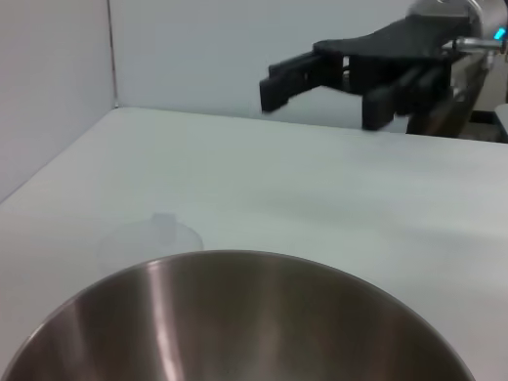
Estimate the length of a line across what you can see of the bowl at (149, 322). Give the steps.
Real span ≈ 21.1 cm
Opposite edges: (27, 339), (444, 339)
Span in pixels = 444 − 27 = 417 px
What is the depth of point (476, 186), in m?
0.640
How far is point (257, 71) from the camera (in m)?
0.783
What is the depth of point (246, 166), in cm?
68.1
